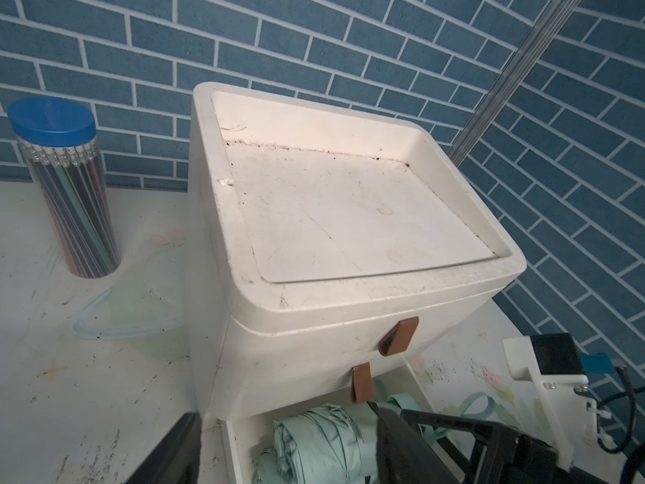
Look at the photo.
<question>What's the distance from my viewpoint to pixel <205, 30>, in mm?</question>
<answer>416</answer>
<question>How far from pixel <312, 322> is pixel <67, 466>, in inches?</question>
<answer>11.4</answer>
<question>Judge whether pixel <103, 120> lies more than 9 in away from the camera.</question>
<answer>yep</answer>
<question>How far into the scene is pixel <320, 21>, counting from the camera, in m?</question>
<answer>0.474</answer>
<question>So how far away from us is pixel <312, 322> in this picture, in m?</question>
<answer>0.157</answer>
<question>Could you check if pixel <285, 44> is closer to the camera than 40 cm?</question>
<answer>nope</answer>
